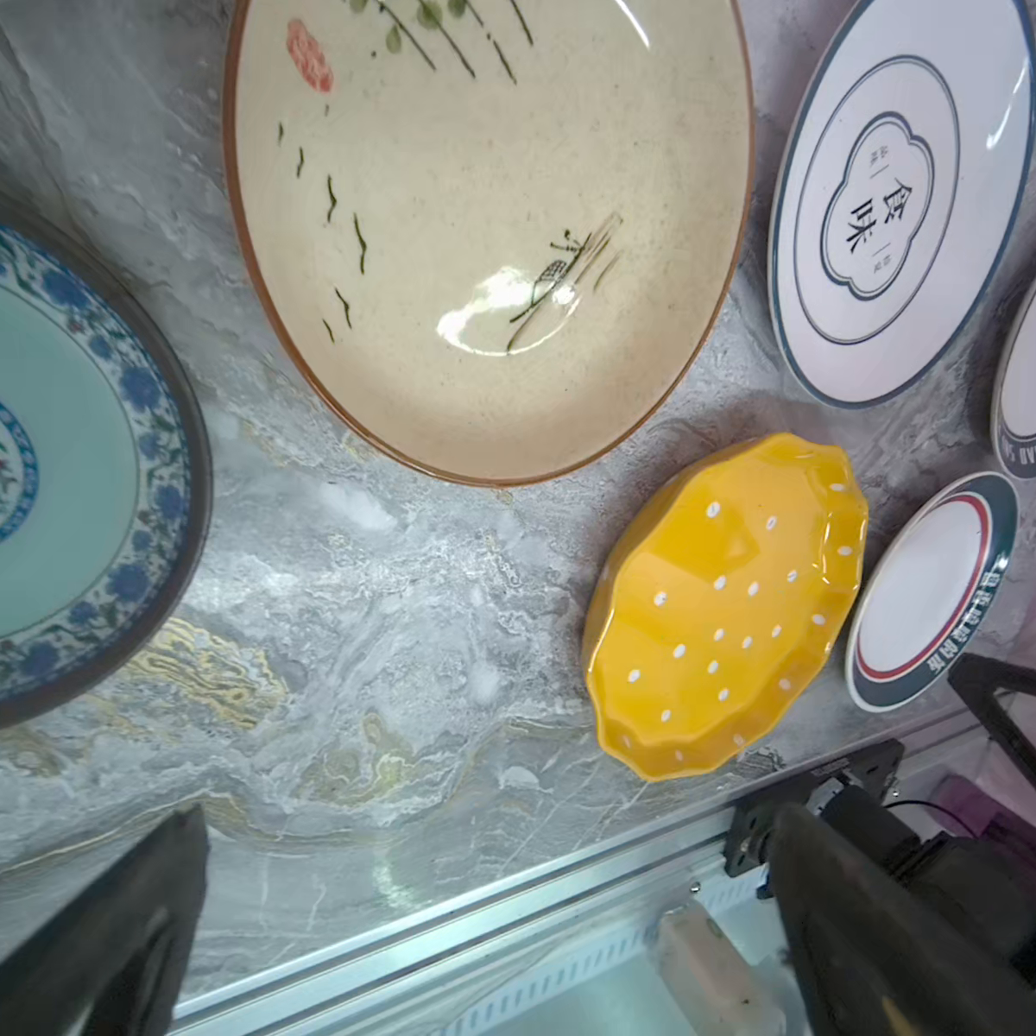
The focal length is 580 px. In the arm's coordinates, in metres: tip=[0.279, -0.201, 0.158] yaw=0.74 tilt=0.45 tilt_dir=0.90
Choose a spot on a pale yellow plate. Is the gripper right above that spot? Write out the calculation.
Pale yellow plate: pixel (734, 570)
Going straight down, the gripper lands at: (308, 507)
Gap right in the picture ≈ 0.221 m
Gap up in the picture ≈ -0.071 m
Picture right, in the arm's axes = (cos(yaw), sin(yaw)) = (cos(0.74), sin(0.74)) = (0.738, 0.674)
Picture up, in the arm's axes = (-sin(yaw), cos(yaw)) = (-0.674, 0.738)
Move = gap right × picture right + gap up × picture up = 0.221 × (0.738, 0.674) + (-0.071) × (-0.674, 0.738) = (0.211, 0.097) m
Goal = tip + move = (0.279, -0.201) + (0.211, 0.097) = (0.490, -0.104) m
Length of the move = √(0.211² + 0.097²) = 0.232 m
Lined up (within 0.02 m)? 0.232 ≥ 0.02, so no
